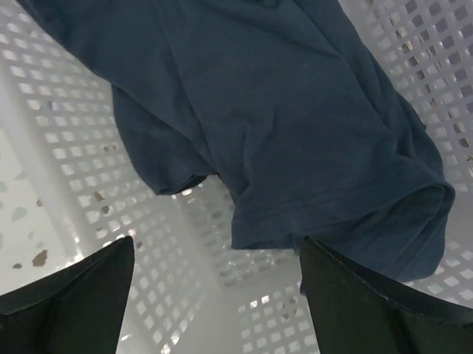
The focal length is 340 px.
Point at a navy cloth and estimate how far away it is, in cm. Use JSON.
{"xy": [257, 91], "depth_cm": 23.8}
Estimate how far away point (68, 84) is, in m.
0.22
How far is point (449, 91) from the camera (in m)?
0.22
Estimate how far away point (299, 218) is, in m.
0.24
